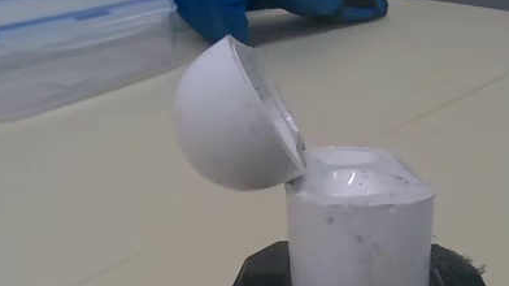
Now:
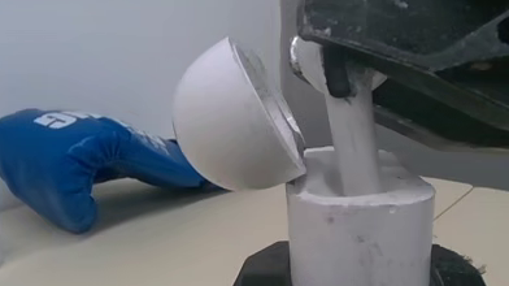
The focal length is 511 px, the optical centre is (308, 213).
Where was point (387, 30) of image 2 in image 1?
out of view
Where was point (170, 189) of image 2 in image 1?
[310, 17]
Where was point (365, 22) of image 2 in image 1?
out of view
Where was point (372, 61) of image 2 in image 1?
out of view
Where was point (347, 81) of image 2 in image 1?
moved
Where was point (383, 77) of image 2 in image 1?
out of view
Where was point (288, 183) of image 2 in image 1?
on the gripper
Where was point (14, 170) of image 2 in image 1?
out of view
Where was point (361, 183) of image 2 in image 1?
moved
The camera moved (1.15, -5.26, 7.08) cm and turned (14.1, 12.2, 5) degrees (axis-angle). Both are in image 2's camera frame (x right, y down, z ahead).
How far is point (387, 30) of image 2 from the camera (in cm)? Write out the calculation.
In image 1: out of view, so can't triangulate
Depth by eye ≈ 6.2 cm
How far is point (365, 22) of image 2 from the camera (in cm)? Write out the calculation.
In image 1: out of view, so can't triangulate
Depth by eye ≈ 6.3 cm
